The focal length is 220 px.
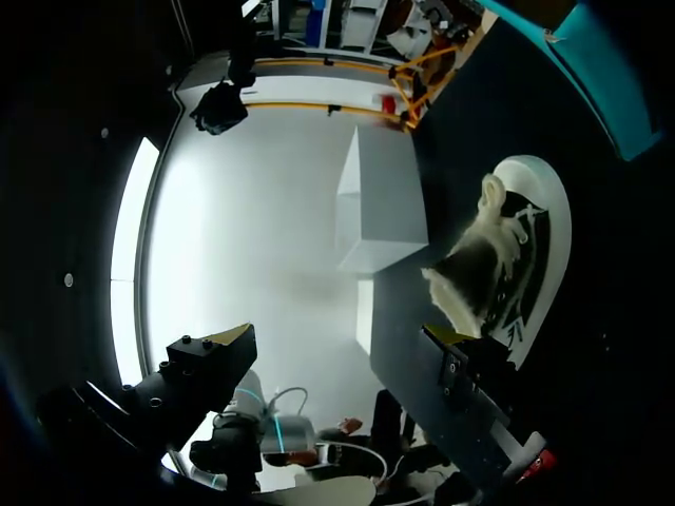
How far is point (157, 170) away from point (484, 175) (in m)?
2.585

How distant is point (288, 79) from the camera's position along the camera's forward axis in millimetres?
1664

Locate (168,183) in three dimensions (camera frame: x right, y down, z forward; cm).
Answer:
(-165.4, -64.6, 161.7)

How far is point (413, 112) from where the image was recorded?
4.613 ft

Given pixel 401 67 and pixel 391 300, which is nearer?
pixel 391 300

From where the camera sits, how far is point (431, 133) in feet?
1.285

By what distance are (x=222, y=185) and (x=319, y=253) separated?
40.49 inches

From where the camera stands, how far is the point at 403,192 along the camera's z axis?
437mm

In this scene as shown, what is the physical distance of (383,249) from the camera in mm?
461

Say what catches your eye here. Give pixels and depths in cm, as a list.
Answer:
- white box (380, 211): 41.7 cm
- shoe (519, 265): 13.9 cm

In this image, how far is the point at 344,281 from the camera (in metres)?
1.641

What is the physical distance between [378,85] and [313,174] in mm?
1174

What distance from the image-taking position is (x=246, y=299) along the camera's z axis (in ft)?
4.976

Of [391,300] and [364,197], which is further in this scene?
[391,300]

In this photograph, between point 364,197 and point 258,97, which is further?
point 258,97

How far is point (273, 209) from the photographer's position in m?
1.662

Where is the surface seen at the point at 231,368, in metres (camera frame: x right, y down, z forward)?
(-0.047, 0.051, 0.078)

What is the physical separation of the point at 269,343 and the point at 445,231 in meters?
1.500
